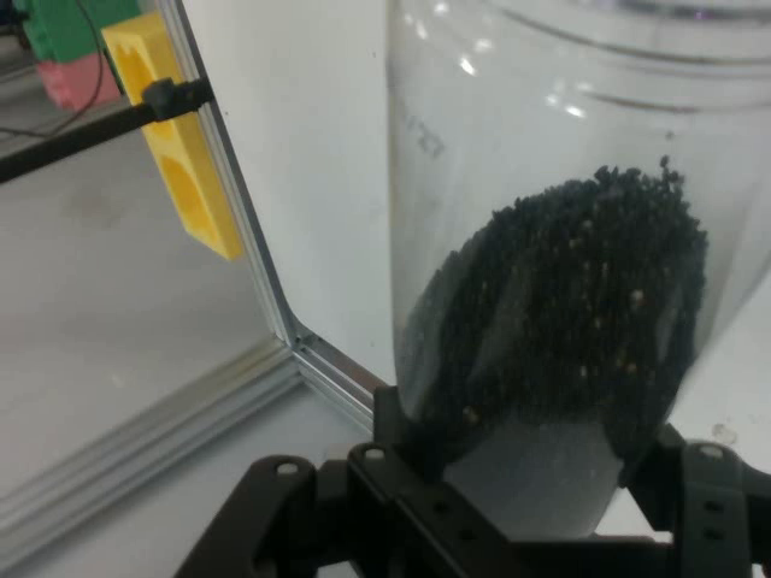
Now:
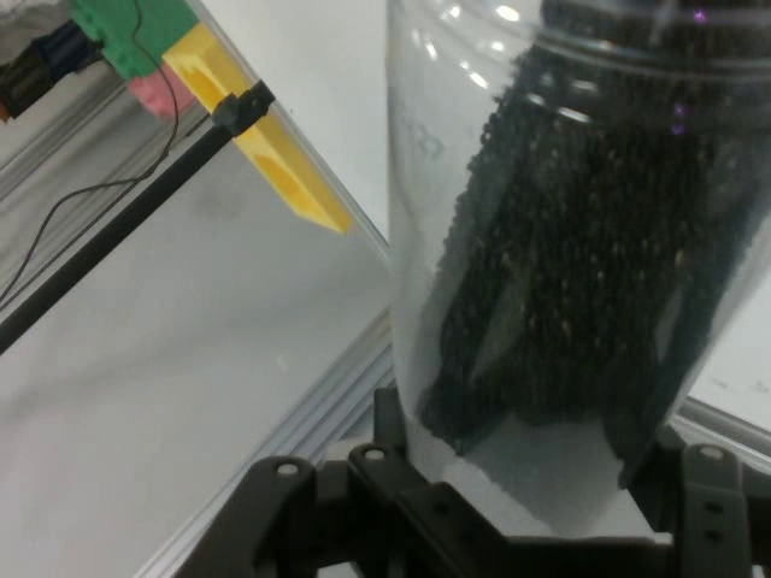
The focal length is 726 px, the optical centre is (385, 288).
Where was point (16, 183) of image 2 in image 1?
out of view
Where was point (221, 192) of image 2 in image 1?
[104, 194]
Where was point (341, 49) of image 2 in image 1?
[306, 58]
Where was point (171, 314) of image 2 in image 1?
[7, 300]
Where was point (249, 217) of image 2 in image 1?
[127, 227]
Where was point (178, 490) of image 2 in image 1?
out of view
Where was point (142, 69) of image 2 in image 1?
[59, 54]
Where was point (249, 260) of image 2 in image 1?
[114, 268]
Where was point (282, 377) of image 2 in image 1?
[113, 394]
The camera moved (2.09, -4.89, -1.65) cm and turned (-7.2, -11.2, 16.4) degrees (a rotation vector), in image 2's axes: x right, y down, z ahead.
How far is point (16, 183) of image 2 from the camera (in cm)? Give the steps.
Same point in image 1: out of view, so can't triangulate
Depth by eye ≈ 261.9 cm
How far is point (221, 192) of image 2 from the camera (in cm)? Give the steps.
Same point in image 1: (104, 194)
Lens distortion: small
Corrected for the turn = (104, 194) rotated by (7.2, 11.2, -16.4) degrees = (226, 169)
Parallax in y = 169 − 192 = -23 px
Pixels from centre = 169 − 288 = -119 px
Depth = (focal length × move down − pixels from centre × move ahead) ÷ parallax = (726 × (-4.89) − (-119) × (-1.65)) ÷ (-23) = (-3550.14 − 196.35) ÷ (-23) = -3746.49 ÷ (-23) = 162.9 cm
